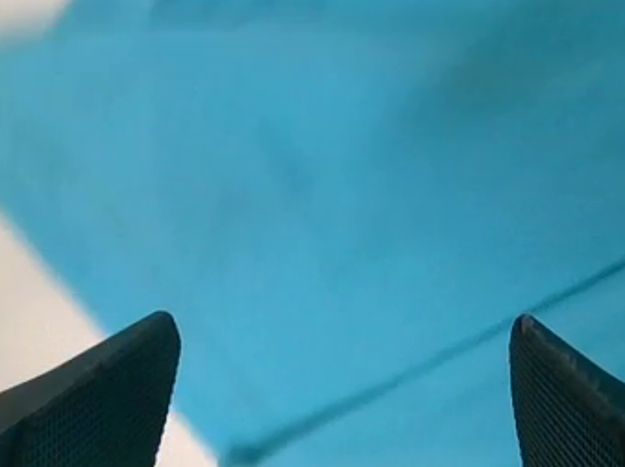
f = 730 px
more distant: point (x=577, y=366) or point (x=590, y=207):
point (x=590, y=207)
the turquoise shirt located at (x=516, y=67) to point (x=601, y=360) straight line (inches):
4
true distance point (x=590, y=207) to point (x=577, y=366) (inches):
5
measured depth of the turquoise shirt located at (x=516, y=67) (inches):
9
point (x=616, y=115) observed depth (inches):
9
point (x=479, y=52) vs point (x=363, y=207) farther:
point (x=363, y=207)
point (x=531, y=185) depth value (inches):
9
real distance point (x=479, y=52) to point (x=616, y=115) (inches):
2
